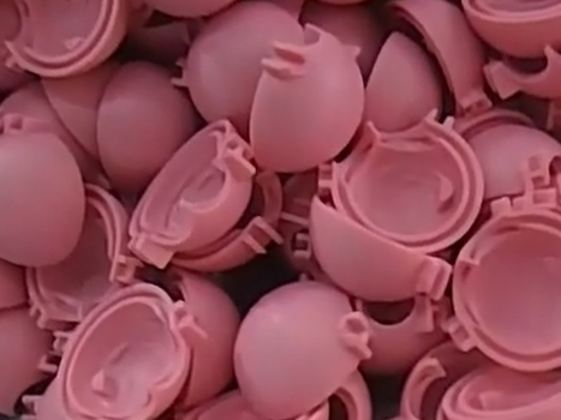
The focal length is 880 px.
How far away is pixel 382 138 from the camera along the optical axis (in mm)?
181

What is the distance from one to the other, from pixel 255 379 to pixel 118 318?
33mm

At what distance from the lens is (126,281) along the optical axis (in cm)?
18.2

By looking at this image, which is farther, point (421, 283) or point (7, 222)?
point (7, 222)

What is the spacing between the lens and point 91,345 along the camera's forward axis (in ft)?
0.597

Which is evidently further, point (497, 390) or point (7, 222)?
point (7, 222)

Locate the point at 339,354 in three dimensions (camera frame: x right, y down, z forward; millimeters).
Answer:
(11, 27, 164)

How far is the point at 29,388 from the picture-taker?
0.638 ft

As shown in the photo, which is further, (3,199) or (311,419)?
(3,199)

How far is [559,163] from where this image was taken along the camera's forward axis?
0.590ft

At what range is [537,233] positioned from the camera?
0.552 ft

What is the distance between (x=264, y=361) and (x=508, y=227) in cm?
5.4

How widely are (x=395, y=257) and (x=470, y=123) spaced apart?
4.0cm

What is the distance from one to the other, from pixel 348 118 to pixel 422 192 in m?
0.022

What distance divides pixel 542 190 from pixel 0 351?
0.395 ft

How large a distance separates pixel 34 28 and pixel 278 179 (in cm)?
6.4

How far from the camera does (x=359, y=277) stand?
6.63 inches

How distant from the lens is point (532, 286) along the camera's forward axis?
171 millimetres

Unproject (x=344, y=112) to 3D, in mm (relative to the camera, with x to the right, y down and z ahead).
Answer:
(13, -20, 176)

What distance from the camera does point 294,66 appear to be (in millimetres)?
163

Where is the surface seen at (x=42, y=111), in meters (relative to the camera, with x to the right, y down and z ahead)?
(-0.051, -0.021, 0.193)
